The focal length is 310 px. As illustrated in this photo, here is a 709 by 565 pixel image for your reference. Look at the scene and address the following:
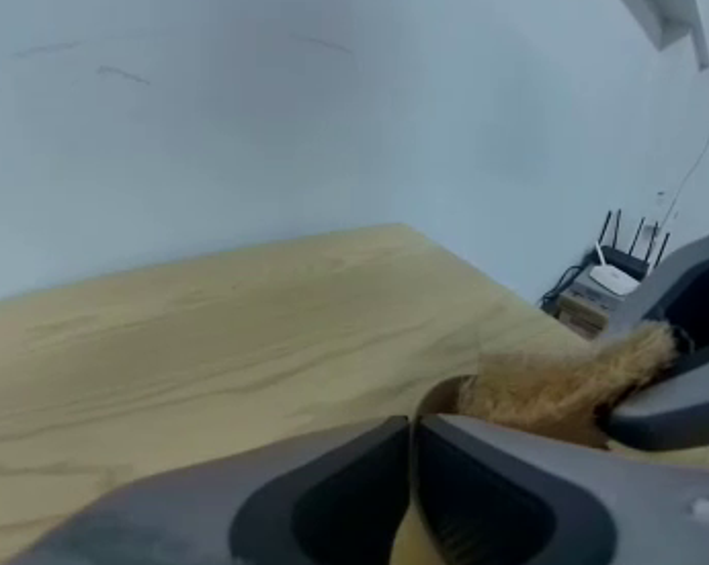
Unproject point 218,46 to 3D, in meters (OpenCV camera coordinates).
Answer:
(-0.142, -0.228, 0.250)

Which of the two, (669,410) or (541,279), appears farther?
(541,279)

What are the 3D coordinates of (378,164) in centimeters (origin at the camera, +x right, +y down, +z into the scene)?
(3.0, -16.2, 40.5)

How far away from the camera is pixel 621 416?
75mm

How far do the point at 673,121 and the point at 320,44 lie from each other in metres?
1.720

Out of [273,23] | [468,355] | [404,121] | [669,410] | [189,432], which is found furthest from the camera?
[404,121]

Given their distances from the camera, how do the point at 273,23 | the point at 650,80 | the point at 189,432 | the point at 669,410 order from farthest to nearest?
the point at 650,80 → the point at 273,23 → the point at 189,432 → the point at 669,410

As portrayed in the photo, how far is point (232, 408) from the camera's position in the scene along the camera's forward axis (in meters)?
0.190

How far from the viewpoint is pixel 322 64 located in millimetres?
305

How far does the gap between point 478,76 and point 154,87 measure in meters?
0.440

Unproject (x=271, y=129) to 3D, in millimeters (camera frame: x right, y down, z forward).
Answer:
(-96, -167, 320)

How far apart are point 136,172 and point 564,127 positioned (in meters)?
0.794

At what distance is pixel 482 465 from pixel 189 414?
0.183 meters

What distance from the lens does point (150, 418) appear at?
0.178 meters

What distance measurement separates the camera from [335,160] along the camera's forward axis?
1.228ft

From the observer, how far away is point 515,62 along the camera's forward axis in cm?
41.6

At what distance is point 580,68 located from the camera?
19.42 inches

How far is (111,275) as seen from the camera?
304 millimetres

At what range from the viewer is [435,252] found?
1.201 feet

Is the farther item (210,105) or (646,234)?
(646,234)

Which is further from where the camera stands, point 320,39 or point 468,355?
point 320,39

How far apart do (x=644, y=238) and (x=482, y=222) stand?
134.0 centimetres

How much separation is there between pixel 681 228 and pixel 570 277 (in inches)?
39.08
